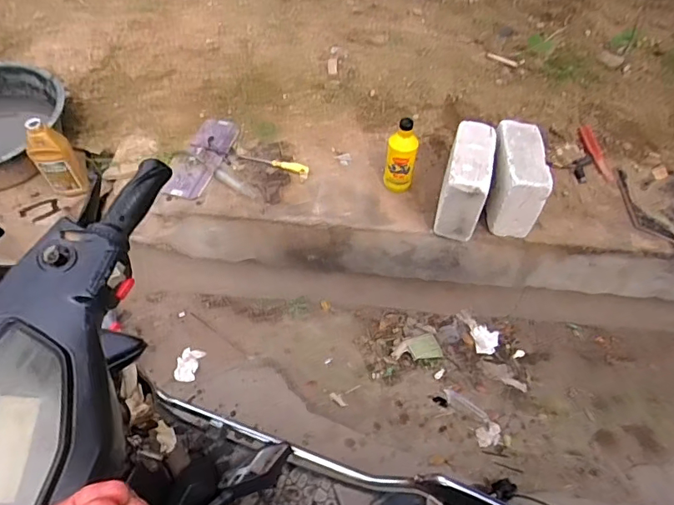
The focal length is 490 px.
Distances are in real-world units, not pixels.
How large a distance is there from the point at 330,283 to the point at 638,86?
1.09 meters

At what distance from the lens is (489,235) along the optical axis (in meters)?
1.27

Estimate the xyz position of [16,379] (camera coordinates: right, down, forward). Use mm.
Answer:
(-281, 111, 432)

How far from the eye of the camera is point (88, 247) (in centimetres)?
49.2

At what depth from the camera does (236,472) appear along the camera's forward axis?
1.04 meters

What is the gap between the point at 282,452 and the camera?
1.04 metres

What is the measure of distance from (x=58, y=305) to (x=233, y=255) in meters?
0.93

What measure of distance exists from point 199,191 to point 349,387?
2.425 ft

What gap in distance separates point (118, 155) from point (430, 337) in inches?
42.77

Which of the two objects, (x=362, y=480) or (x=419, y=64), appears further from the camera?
(x=419, y=64)

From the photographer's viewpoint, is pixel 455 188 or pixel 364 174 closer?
pixel 455 188

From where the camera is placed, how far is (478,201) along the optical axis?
3.744 feet

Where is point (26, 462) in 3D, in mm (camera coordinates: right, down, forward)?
(-263, 178, 417)

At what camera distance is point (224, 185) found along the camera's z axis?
1.33 metres

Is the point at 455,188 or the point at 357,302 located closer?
the point at 455,188

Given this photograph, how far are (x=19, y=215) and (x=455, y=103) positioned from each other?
123.0cm

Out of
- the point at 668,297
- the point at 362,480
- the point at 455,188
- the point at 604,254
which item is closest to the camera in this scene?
the point at 362,480

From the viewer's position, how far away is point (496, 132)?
1236 mm

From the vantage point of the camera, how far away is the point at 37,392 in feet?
1.44

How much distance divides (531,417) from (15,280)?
143.2 centimetres

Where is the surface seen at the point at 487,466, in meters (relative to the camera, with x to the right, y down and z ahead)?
(0.422, 0.600, 1.383)

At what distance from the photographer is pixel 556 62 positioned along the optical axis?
148.7 centimetres

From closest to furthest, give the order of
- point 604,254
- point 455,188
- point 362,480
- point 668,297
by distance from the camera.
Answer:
point 362,480 < point 455,188 < point 604,254 < point 668,297
